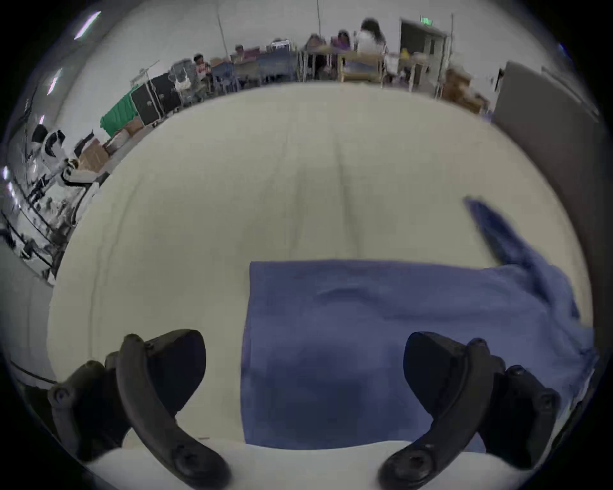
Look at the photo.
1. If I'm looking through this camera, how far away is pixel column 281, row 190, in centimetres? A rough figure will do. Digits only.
21
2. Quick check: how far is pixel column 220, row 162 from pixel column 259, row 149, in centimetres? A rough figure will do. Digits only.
7
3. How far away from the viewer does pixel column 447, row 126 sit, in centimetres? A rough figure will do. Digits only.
33
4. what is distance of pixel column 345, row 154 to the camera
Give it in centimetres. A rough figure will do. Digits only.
25
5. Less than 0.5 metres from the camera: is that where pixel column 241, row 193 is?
yes
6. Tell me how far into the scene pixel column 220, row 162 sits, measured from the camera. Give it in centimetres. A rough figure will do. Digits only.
27
